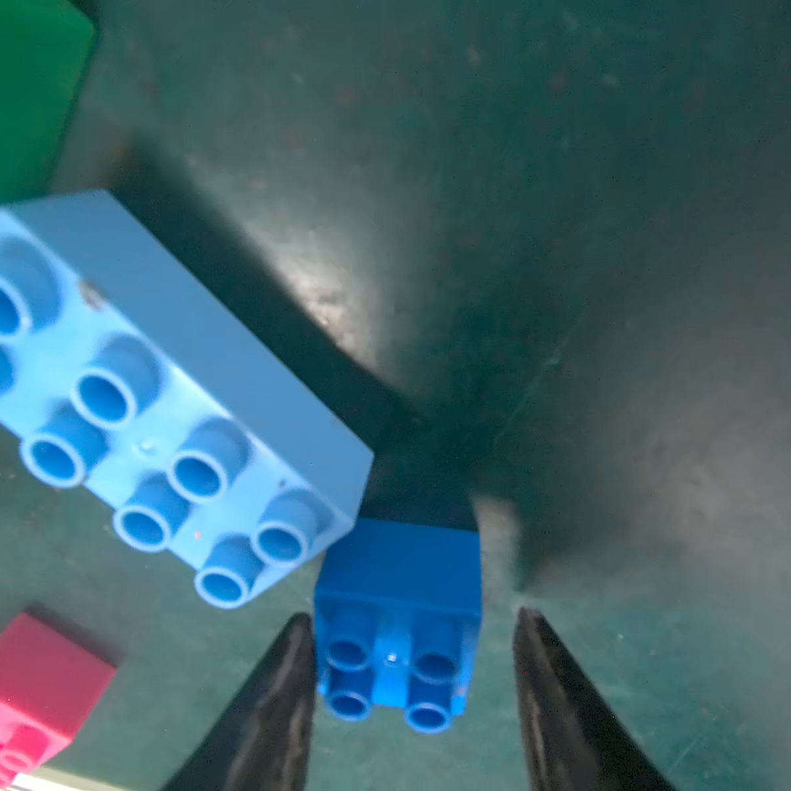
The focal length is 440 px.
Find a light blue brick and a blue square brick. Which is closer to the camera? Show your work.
Light blue brick: at (80, 341), depth ~ 6.5 cm
Blue square brick: at (401, 578), depth ~ 8.7 cm
Depths: 6.5 < 8.7
Closer: light blue brick
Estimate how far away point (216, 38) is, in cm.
6.6
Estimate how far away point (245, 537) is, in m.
0.078
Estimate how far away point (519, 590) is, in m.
0.107
